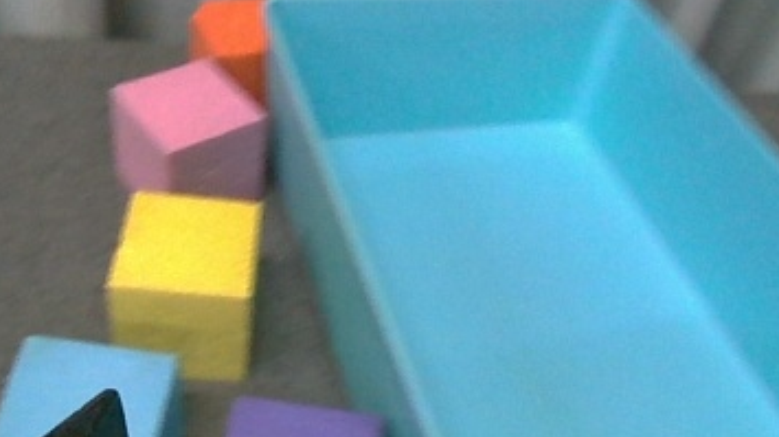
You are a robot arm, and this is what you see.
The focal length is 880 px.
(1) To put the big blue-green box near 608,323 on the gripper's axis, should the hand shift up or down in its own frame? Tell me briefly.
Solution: Go down.
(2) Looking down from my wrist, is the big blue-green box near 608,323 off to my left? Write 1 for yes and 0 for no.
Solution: 0
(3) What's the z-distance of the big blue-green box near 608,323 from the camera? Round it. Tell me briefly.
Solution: Close to 0.48 meters.
